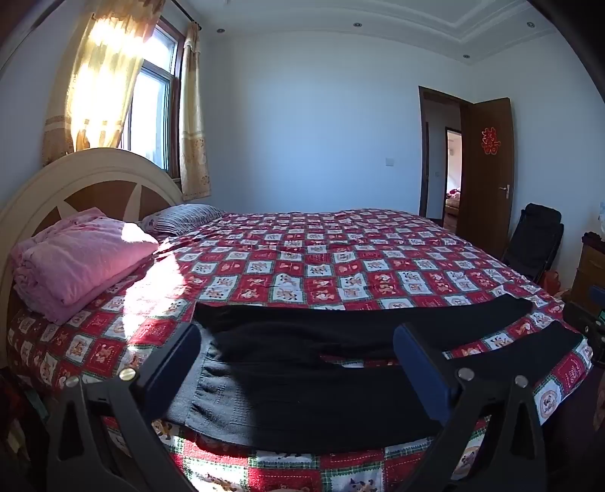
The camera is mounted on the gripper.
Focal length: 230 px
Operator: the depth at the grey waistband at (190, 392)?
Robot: 28 centimetres
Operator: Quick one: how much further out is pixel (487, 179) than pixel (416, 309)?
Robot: 145 centimetres
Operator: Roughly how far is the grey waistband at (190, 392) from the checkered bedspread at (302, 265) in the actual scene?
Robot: 55 centimetres
